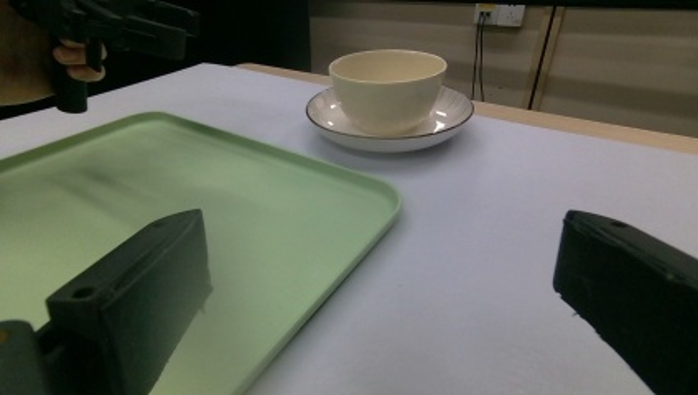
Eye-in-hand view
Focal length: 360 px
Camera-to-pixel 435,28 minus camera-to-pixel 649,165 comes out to 118.0 centimeters.
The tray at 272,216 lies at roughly 28.1 centimeters from the camera.
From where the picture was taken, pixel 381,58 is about 42.0 centimeters away.
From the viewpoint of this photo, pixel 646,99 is 124.8 centimeters away.
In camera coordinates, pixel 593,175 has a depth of 31.5 centimeters.
